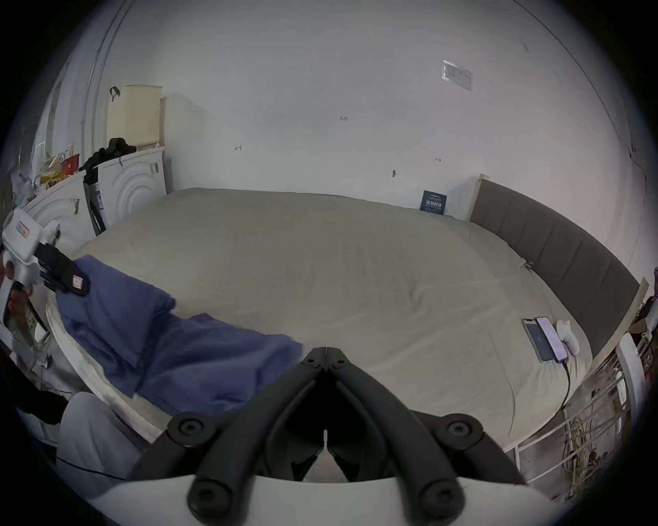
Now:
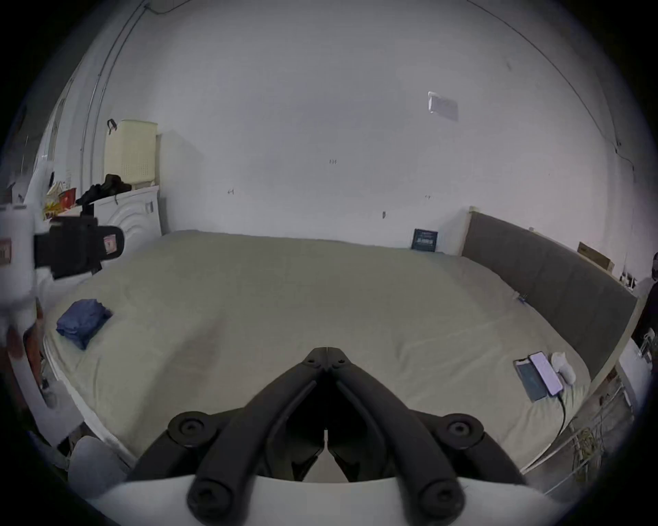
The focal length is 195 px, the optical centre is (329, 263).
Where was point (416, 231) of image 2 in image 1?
[425, 193]
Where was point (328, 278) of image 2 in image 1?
[338, 225]
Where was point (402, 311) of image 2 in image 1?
[412, 258]
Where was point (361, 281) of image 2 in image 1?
[371, 230]
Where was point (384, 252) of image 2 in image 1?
[392, 209]
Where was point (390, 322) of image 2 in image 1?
[402, 266]
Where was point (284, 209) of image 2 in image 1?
[293, 164]
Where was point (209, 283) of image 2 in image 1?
[217, 229]
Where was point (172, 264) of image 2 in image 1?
[179, 216]
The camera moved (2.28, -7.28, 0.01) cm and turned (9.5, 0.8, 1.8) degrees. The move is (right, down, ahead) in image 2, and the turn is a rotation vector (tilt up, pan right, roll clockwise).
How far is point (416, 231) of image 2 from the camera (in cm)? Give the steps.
In image 1: (425, 193)
Lens distortion: too large to triangulate
Depth by eye ≈ 116.0 cm
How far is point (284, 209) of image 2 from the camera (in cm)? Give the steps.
In image 1: (293, 164)
Lens distortion: too large to triangulate
Depth by eye ≈ 113.4 cm
